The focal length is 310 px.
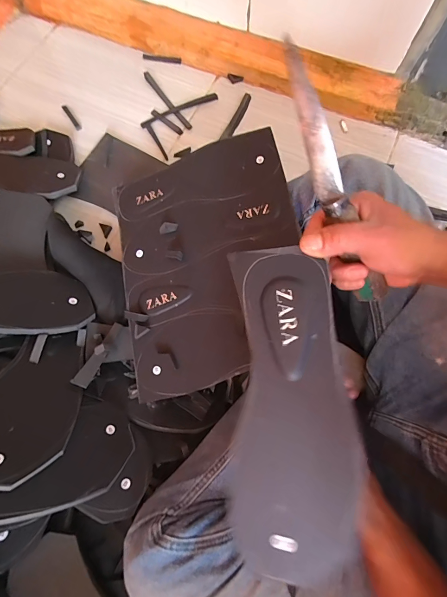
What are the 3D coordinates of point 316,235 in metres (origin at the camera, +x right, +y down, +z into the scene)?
(0.074, -0.051, 0.250)

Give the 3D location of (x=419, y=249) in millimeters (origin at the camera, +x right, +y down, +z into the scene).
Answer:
(149, -38, 238)

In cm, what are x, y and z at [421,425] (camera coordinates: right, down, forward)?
(21.7, 13.9, 34.3)

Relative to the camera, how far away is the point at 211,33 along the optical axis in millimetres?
642

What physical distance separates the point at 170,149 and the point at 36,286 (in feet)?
1.190

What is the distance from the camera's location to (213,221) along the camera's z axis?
45.2 centimetres

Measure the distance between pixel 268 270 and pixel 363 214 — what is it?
0.087 meters

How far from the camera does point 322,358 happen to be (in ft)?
0.828

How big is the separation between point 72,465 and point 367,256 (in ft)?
1.203

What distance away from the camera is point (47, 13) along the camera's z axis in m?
0.714

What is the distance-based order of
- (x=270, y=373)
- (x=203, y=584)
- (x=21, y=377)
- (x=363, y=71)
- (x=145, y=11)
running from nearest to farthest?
(x=270, y=373), (x=203, y=584), (x=21, y=377), (x=363, y=71), (x=145, y=11)

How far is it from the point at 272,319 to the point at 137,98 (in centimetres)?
62.5

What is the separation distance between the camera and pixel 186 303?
0.435 metres

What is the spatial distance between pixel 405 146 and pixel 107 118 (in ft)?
1.969

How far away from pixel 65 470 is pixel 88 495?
36 millimetres

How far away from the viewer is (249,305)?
0.266 m

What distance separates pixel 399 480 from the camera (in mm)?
332

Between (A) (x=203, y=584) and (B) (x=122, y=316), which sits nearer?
(A) (x=203, y=584)

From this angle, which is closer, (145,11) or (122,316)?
(122,316)

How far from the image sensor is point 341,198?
24.5cm

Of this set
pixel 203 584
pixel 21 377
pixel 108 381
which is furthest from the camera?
pixel 108 381

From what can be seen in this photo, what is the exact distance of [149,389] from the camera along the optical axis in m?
0.421
